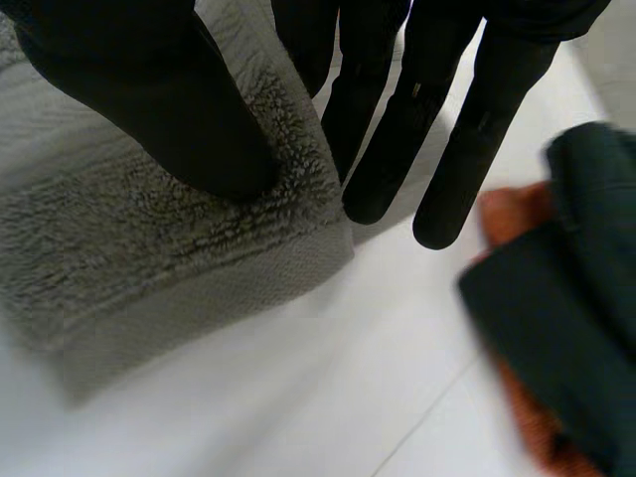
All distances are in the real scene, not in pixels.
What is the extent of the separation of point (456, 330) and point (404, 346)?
0.043 meters

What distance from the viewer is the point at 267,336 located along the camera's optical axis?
0.590 feet

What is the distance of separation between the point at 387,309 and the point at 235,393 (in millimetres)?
94

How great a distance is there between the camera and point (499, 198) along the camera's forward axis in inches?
10.82

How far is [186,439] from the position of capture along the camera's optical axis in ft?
0.511

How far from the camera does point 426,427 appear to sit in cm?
21.9

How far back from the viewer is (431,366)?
227 mm

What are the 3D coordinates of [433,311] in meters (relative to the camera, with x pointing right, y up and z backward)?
(0.072, -0.046, -0.236)

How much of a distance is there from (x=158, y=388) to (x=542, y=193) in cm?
26.8

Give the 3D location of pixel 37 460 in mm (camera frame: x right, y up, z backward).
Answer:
(-95, -77, -133)

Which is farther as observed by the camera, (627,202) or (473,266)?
(473,266)

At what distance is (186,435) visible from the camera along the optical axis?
0.156 m

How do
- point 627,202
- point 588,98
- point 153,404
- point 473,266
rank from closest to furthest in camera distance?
point 153,404
point 627,202
point 473,266
point 588,98

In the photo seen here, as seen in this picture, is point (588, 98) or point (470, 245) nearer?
point (470, 245)

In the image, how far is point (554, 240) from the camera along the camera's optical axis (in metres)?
0.247

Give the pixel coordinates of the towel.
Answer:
(150, 258)

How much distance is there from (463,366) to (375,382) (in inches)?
2.68

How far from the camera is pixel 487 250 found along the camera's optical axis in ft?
0.910
